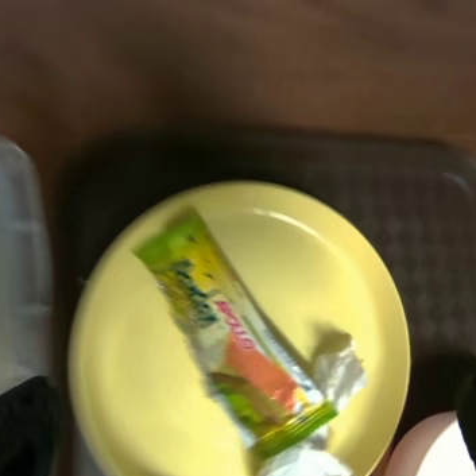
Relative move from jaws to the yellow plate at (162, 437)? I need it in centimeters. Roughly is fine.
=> Approximately 5 centimeters left, 12 centimeters down and 9 centimeters forward.
